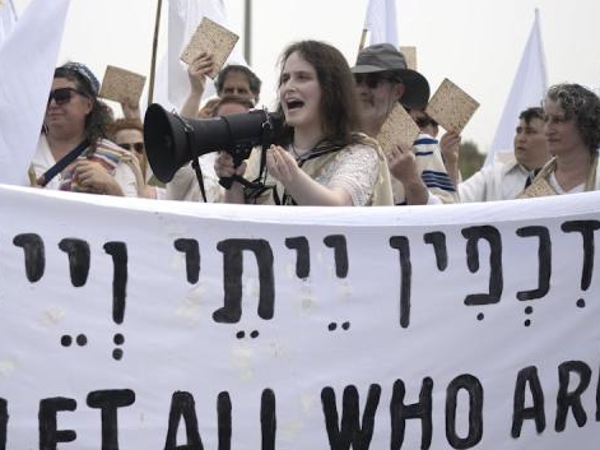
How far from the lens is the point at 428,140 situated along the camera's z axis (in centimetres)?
546

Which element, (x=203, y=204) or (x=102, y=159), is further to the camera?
(x=102, y=159)

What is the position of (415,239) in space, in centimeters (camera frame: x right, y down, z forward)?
(33, 4, 316)

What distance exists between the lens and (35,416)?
2.69 m

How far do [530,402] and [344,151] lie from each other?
3.17 feet

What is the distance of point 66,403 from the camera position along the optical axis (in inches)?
107

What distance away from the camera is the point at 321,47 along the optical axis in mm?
3554

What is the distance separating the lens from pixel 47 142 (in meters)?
4.58

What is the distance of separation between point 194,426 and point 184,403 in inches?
2.6

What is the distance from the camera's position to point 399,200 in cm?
444

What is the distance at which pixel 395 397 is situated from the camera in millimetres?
3062

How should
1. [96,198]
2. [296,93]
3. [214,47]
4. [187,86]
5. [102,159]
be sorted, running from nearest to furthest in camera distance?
[96,198], [296,93], [102,159], [214,47], [187,86]

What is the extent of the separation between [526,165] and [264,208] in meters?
2.87

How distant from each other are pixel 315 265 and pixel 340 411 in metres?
0.41

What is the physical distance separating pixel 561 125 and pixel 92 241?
6.89 ft

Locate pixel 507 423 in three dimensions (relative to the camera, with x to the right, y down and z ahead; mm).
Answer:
(610, 586, 3193)

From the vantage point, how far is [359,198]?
337 cm

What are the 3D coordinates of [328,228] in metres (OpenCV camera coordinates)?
(0.08, 0.01, 3.06)

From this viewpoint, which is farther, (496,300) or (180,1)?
(180,1)

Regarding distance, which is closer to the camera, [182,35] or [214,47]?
[214,47]

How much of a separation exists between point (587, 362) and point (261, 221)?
112 cm

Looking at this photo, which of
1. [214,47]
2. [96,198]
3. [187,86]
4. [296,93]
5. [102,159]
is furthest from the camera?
[187,86]

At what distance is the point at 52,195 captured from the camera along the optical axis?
279 cm
